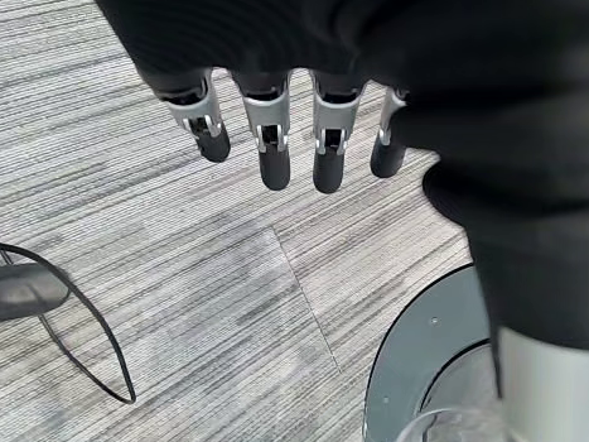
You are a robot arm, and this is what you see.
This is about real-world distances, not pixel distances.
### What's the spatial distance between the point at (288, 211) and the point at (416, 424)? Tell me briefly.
Around 35.2 cm.

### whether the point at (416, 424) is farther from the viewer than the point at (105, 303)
No.

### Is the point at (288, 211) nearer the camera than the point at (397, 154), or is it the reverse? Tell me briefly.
The point at (397, 154), I think.

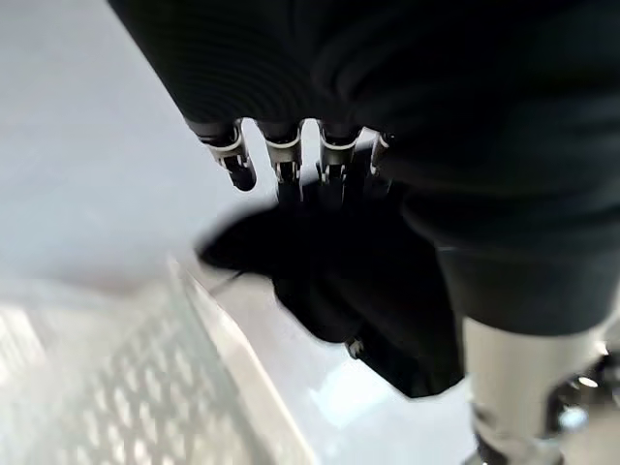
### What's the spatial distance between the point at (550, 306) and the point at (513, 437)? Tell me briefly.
Around 5.5 cm.

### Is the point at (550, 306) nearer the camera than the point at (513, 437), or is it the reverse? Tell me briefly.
The point at (550, 306), I think.

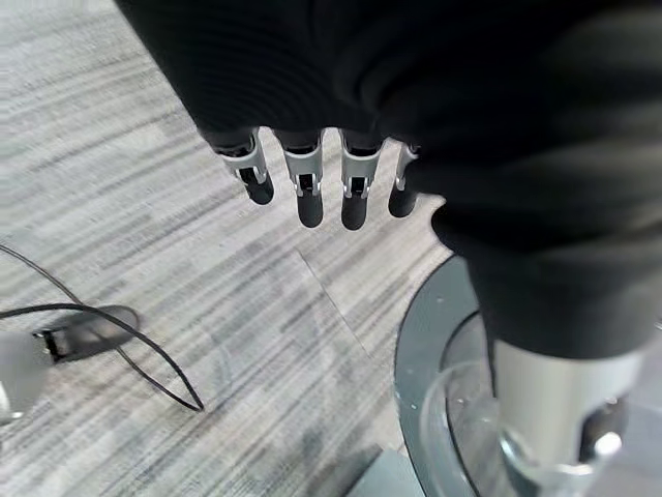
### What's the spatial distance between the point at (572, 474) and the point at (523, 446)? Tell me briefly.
Around 1.7 cm.

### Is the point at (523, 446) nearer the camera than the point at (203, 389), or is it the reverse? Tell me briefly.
The point at (523, 446), I think.

